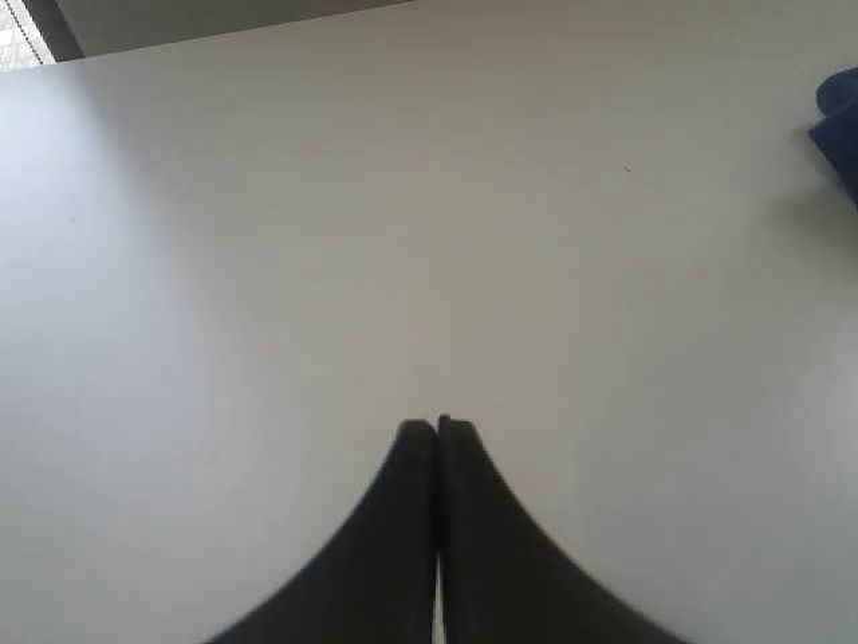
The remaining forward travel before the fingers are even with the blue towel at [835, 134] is 23.6 cm.
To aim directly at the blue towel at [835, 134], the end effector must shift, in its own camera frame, up.
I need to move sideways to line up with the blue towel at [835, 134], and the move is 20.1 cm to the right.
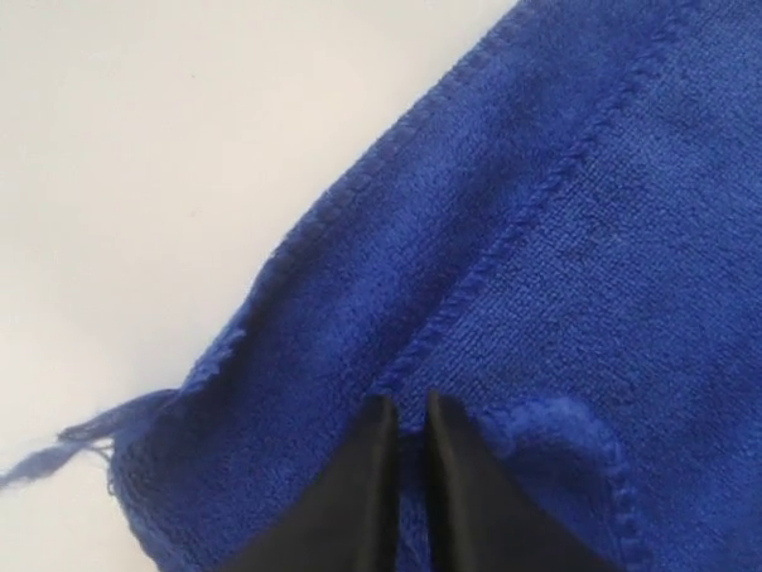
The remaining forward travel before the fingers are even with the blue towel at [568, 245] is 2.5 cm.
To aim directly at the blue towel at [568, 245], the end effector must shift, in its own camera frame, up.
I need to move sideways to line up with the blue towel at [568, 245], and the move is 3.4 cm to the right.
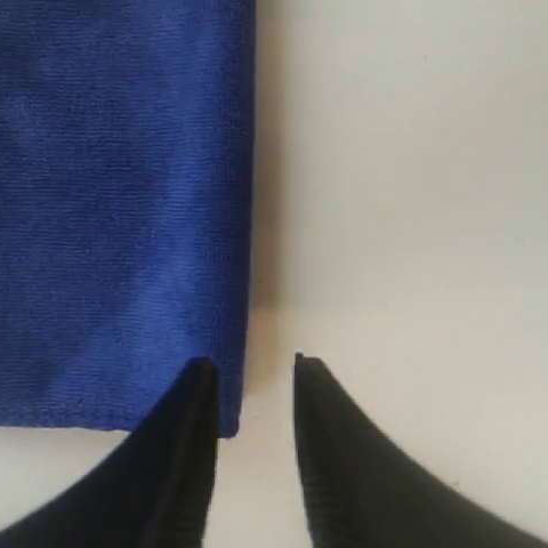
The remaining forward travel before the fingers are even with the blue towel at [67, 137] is 6.9 cm.
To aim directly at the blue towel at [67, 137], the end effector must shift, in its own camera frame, up.
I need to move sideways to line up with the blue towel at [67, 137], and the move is 5.5 cm to the left.
